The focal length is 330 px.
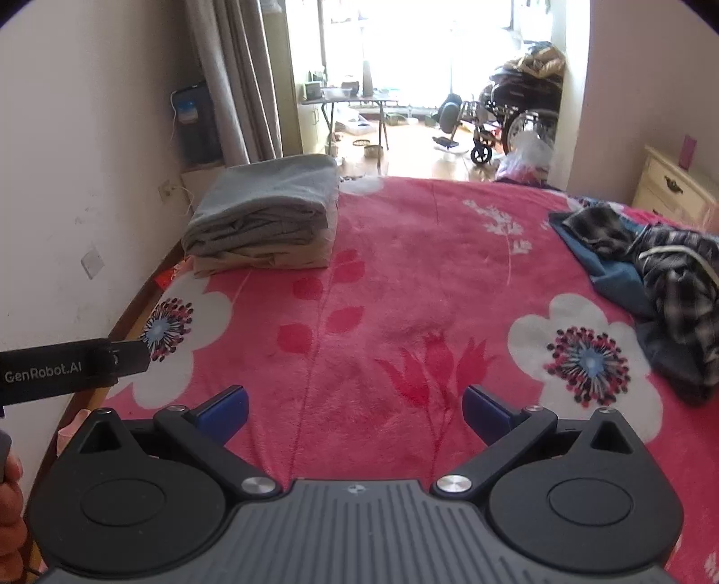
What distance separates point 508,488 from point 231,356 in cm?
37.1

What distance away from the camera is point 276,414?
1.066ft

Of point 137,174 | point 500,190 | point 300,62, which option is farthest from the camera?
point 300,62

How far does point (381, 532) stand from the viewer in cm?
4.6

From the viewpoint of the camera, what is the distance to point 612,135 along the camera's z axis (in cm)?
111.3

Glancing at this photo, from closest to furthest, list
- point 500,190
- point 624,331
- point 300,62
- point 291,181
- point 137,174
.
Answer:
1. point 624,331
2. point 291,181
3. point 500,190
4. point 137,174
5. point 300,62

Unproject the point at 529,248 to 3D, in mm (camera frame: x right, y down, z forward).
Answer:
(286, -100, 499)

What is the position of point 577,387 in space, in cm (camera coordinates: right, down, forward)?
(25.2, 8.9, 31.6)

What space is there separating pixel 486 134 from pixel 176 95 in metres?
1.868

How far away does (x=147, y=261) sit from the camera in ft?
3.943

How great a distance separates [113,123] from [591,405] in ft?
4.919

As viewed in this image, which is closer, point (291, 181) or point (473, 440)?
point (473, 440)

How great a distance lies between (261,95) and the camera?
127.3 cm

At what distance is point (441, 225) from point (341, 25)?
9.438ft

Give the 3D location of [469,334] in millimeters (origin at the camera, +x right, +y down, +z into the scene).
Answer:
(137, 31, 390)

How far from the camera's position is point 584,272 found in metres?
0.458

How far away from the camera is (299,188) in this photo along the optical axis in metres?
0.484

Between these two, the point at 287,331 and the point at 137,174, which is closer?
the point at 287,331

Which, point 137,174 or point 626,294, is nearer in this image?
point 626,294

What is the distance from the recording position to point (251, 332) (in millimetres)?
406

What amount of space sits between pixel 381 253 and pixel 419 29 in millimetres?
2936

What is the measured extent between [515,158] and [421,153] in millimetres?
763

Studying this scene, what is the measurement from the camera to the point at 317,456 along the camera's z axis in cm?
29.3
